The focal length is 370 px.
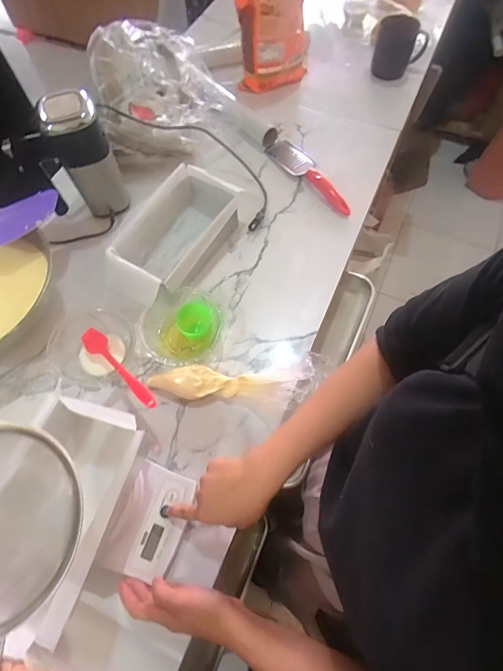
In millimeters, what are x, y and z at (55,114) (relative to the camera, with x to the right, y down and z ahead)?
(-286, -322, 547)

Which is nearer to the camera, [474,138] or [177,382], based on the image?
[177,382]

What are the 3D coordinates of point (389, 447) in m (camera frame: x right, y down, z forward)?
(0.101, 0.082, 0.275)

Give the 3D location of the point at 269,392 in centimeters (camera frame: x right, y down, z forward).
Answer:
(2.5, 8.0, 52.8)

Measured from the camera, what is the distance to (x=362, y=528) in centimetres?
28.2

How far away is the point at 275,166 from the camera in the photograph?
2.400 ft

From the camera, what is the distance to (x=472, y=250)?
153.6 centimetres

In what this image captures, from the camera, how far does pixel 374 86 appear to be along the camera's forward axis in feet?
2.756

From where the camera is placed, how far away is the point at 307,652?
348 millimetres

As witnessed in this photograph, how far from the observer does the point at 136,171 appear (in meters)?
0.739

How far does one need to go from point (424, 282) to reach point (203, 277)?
3.855ft

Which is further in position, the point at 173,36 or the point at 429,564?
the point at 173,36

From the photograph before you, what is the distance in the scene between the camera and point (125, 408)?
21.05 inches

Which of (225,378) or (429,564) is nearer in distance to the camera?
(429,564)

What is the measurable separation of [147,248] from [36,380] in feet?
0.868

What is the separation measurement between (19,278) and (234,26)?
82.0cm

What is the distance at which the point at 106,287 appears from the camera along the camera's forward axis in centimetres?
55.2

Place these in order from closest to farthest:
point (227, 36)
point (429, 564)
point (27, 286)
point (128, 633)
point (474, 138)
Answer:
point (429, 564) → point (128, 633) → point (27, 286) → point (227, 36) → point (474, 138)

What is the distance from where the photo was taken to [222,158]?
28.23 inches

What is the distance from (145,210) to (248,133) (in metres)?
0.324

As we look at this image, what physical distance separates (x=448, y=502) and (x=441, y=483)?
0.040 ft

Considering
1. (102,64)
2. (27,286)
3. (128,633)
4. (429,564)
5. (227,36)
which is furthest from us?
(227,36)

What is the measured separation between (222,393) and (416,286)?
1.240 m
